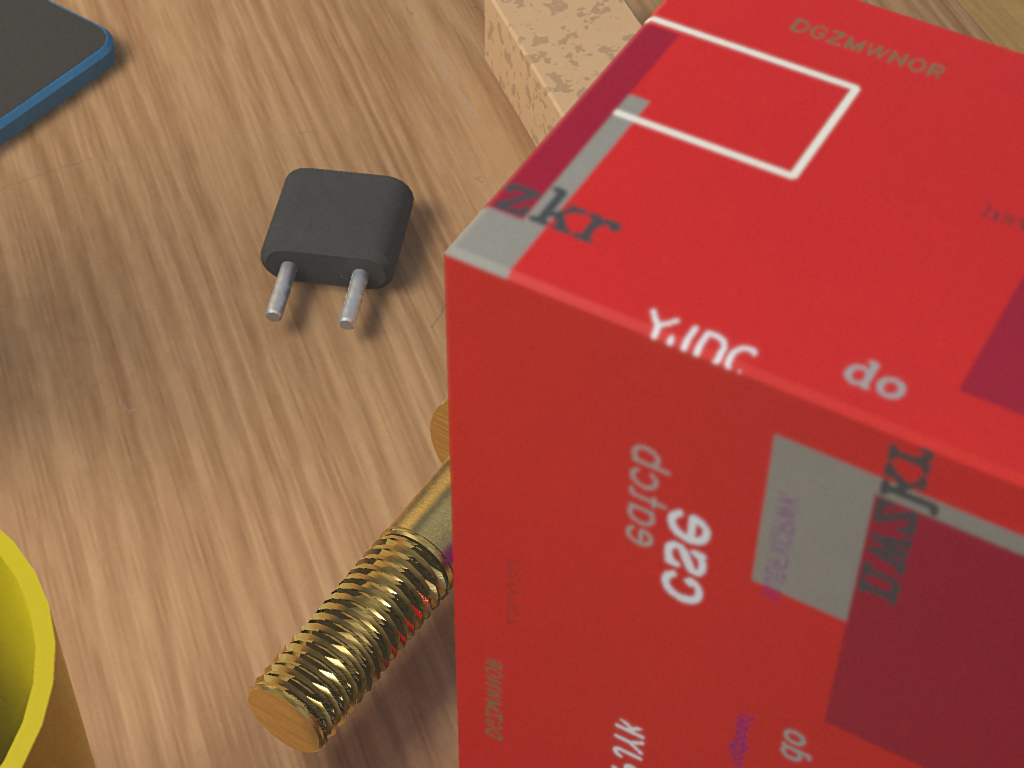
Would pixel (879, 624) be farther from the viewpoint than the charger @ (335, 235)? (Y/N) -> N
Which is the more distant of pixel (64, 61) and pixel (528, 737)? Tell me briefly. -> Pixel (64, 61).
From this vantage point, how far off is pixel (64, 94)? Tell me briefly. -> That's 559 mm.
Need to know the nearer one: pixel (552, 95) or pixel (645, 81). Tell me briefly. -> pixel (645, 81)
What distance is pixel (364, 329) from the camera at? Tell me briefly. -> Roughly 499 mm from the viewpoint.
